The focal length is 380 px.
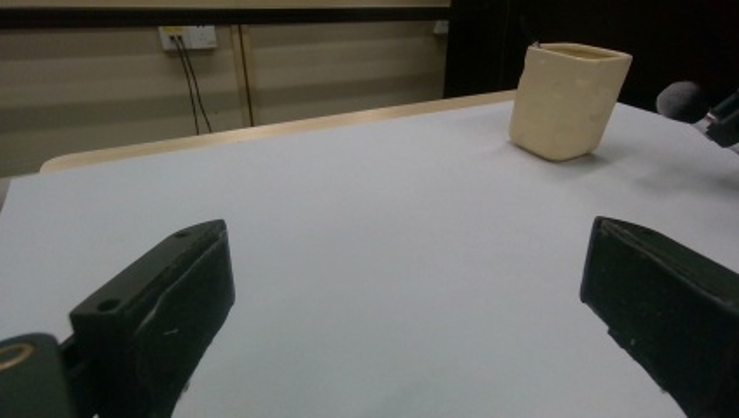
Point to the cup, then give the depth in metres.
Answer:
(569, 98), 0.370 metres

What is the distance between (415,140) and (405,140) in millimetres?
13

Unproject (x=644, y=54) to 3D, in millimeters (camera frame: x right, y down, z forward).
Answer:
(621, -347, 842)

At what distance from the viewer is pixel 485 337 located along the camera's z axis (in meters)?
0.21

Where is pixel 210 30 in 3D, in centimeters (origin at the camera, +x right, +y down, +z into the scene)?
(-53.4, -60.3, 126.7)

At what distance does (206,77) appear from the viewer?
1.34 meters

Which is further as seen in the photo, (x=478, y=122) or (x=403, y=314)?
(x=478, y=122)

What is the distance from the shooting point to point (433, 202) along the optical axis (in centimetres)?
33.0

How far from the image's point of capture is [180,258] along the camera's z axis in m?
0.07

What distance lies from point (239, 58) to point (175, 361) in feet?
4.91

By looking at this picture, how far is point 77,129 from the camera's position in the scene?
1214 millimetres

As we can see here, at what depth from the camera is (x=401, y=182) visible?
0.36 meters

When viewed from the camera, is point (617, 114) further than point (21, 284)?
Yes

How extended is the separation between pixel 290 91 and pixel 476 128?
1206 mm

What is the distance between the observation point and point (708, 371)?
6.3 cm

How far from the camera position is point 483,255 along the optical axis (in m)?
0.27

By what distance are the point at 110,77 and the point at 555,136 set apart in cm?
133.8

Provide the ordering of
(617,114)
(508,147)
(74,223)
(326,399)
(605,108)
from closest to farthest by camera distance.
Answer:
1. (326,399)
2. (74,223)
3. (605,108)
4. (508,147)
5. (617,114)

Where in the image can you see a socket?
(183,37)
